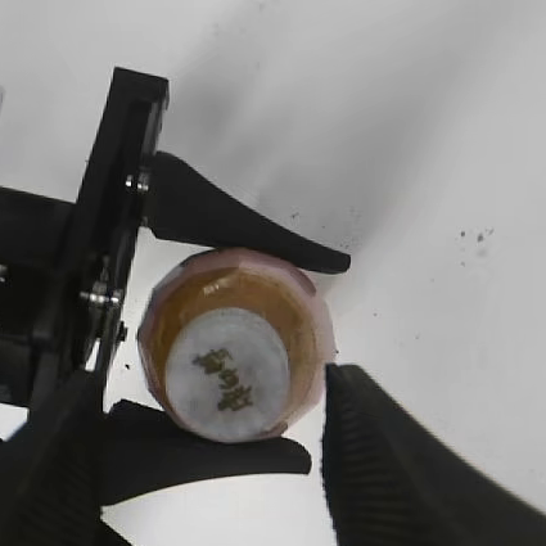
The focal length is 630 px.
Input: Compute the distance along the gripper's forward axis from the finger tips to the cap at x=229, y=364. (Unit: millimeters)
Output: 19
